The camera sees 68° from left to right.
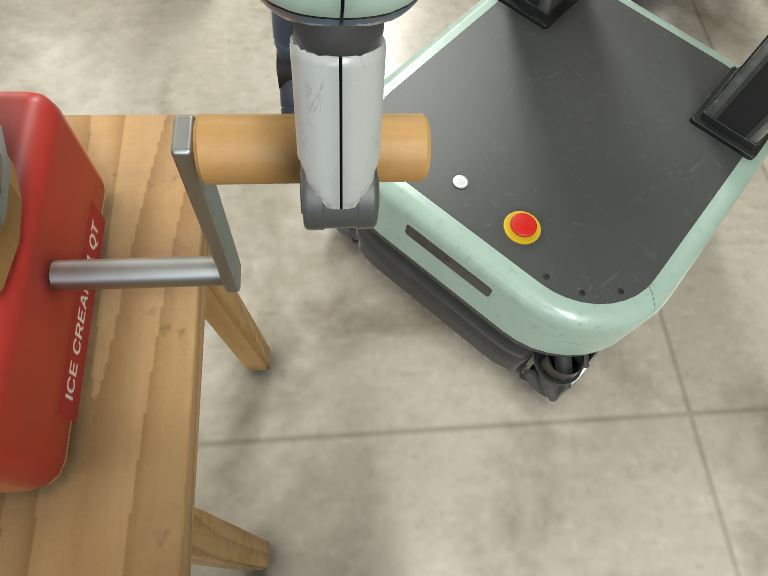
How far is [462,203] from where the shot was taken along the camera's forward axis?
72.6cm

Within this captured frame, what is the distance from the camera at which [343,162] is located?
0.473 feet

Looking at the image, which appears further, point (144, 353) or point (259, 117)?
point (144, 353)

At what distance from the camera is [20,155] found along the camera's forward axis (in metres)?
0.285

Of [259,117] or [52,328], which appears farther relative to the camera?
[52,328]

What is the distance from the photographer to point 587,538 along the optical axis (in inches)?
32.15

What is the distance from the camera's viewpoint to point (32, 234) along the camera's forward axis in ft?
0.913

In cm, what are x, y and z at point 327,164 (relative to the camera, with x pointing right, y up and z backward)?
(-1.4, 3.1, -14.5)

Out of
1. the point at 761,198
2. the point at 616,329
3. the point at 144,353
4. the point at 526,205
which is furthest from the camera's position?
the point at 761,198

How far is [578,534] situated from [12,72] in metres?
1.263

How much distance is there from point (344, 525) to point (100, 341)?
555 mm

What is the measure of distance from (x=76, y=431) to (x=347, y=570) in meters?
0.557

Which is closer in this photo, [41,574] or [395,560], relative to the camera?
[41,574]

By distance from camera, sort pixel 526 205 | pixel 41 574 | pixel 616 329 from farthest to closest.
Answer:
pixel 526 205 > pixel 616 329 > pixel 41 574

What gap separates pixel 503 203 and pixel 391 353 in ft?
1.016

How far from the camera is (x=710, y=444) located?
88.9 centimetres

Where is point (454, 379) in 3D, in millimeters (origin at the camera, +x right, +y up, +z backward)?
(111, -144, -898)

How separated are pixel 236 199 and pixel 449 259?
0.452 metres

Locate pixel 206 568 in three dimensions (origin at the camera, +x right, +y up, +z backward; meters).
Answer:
(-0.236, -0.373, -0.761)

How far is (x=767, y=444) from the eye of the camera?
2.942ft

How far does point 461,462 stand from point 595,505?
20.4 cm

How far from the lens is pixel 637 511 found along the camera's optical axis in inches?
32.99

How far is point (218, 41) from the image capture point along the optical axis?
1152mm
